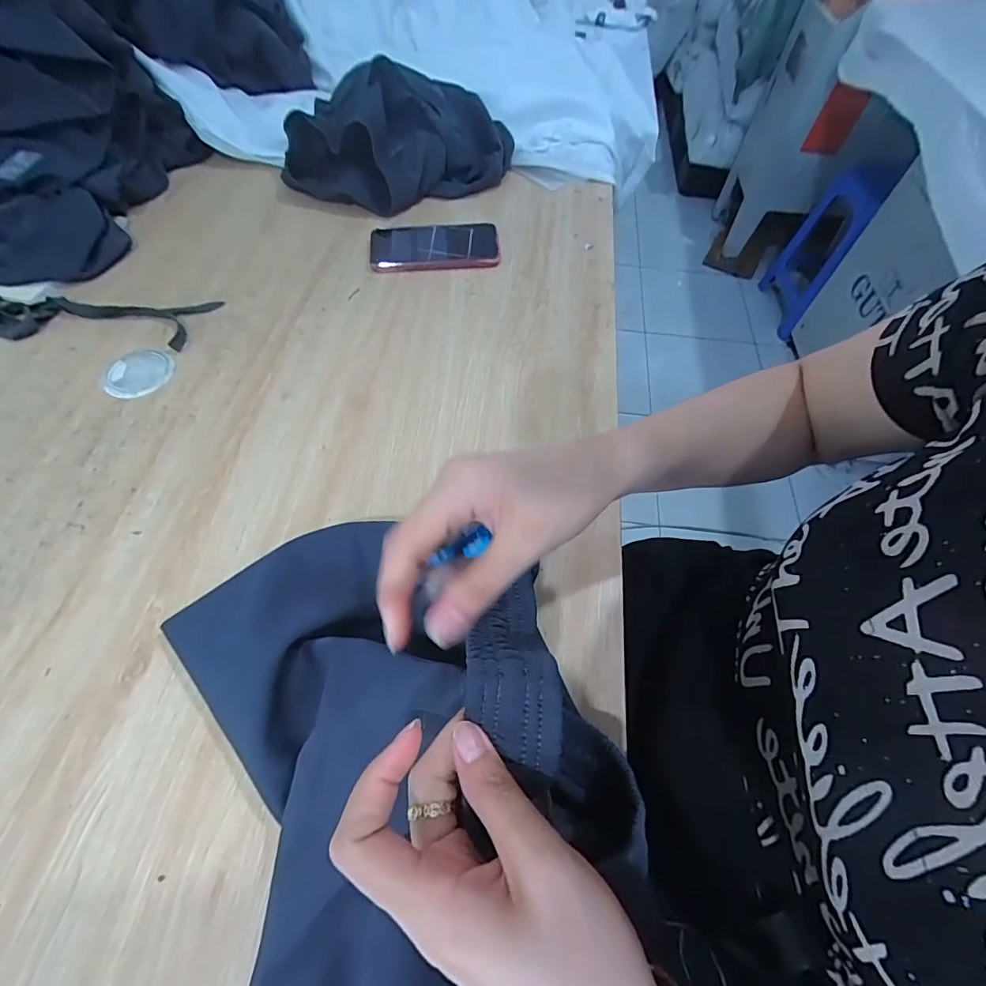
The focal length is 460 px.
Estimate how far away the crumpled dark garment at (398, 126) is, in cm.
65.6
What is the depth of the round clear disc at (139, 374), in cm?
48.4
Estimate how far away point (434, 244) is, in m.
0.59
